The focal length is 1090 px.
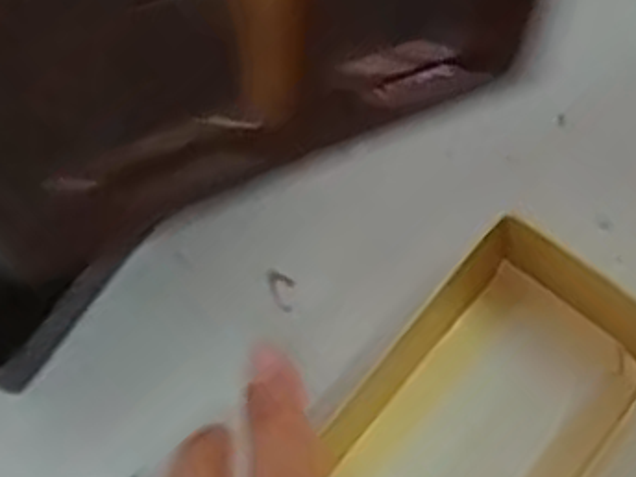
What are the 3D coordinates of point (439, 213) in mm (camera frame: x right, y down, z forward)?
(35, -7, 315)

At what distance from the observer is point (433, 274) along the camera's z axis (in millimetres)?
308

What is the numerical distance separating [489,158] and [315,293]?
65 mm

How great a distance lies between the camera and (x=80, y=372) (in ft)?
1.036

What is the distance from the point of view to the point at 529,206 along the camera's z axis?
0.311 meters

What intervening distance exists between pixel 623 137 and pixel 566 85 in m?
0.023

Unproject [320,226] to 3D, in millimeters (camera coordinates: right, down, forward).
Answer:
(1, -3, 320)

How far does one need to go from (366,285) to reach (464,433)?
0.052 meters

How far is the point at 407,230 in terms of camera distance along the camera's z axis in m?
0.316

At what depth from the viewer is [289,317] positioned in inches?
12.22

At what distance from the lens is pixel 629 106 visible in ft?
1.046

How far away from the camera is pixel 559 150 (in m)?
0.318

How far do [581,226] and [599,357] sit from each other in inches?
1.56

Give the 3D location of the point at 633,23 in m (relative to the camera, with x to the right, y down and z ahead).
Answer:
(0.094, -0.065, 0.323)

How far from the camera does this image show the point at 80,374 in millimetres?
316

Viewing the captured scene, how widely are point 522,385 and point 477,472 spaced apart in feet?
0.088

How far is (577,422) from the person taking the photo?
0.944 feet
